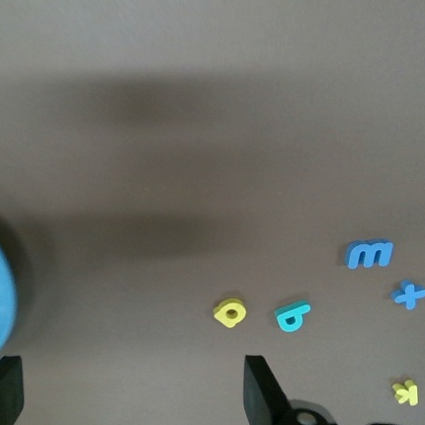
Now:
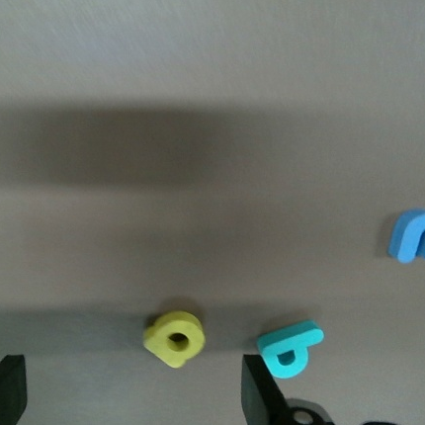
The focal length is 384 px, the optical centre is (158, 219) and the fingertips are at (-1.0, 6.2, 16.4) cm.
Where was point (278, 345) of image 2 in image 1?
[285, 314]
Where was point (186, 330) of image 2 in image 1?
[236, 307]
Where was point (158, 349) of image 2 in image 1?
[221, 318]
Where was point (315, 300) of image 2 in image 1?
[304, 289]
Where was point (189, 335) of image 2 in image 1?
[237, 310]
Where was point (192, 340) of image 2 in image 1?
[239, 312]
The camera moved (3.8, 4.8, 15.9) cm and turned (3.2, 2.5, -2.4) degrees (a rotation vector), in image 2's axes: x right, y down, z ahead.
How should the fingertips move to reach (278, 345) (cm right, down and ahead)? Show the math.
In image 1: (285, 314)
Lens distortion: small, but the point shifts too little to triangulate reliably
Estimated depth ≈ 18.4 cm
Right of the camera = (x - centre x) * depth / focal length = (278 - 158) * 18.4 / 384 = 5.8 cm
Down from the camera = (y - centre y) * depth / focal length = (345 - 219) * 18.4 / 384 = 6.0 cm
From the fingertips = (right, down, depth) - fingertips = (5.8, 6.0, 18.4) - (-1.0, 6.2, 16.4) = (6.8, -0.2, 2.0) cm
Between the fingers? no
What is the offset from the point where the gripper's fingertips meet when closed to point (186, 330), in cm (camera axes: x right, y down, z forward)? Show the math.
In image 1: (236, 307)
Lens distortion: small, but the point shifts too little to triangulate reliably
Estimated depth ≈ 17.6 cm
Right of the camera = (x - centre x) * depth / focal length = (186 - 158) * 17.6 / 384 = 1.3 cm
Down from the camera = (y - centre y) * depth / focal length = (330 - 219) * 17.6 / 384 = 5.1 cm
From the fingertips = (right, down, depth) - fingertips = (1.3, 5.1, 17.6) - (-1.0, 6.2, 16.4) = (2.3, -1.1, 1.2) cm
Between the fingers? maybe
